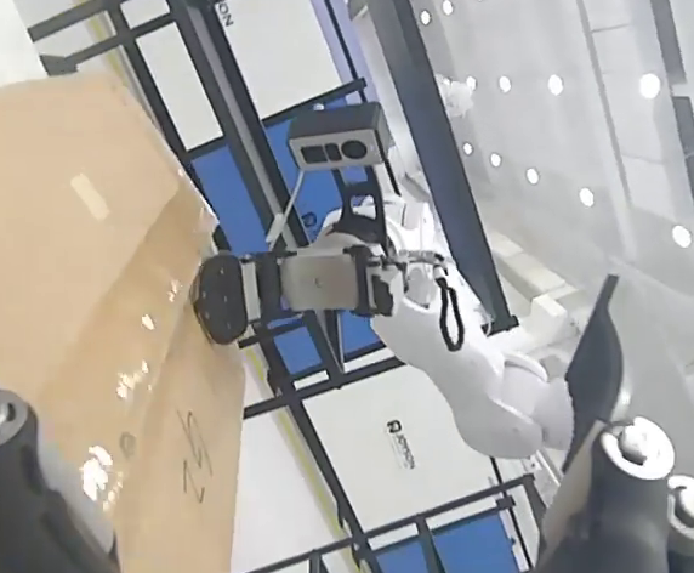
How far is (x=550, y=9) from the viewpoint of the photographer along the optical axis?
219.89 inches

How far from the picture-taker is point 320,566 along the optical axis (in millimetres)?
1715

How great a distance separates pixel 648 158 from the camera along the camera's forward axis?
5.353 m

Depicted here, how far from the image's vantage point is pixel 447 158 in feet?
3.402

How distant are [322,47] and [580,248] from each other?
441.9cm

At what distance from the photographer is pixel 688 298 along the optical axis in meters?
5.621

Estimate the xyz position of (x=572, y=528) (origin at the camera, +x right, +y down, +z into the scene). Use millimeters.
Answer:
(29, 31, 77)

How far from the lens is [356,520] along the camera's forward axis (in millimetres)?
3523

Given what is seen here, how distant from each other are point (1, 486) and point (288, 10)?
3.031m

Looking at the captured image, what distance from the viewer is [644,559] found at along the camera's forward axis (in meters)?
0.071

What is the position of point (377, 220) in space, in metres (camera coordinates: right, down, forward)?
(0.023, -0.050, 0.437)

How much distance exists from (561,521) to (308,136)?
1.124ft

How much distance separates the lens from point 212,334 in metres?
0.370

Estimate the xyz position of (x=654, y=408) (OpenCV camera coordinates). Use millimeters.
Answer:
(49, 19, 94)

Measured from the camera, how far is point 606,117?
5535mm
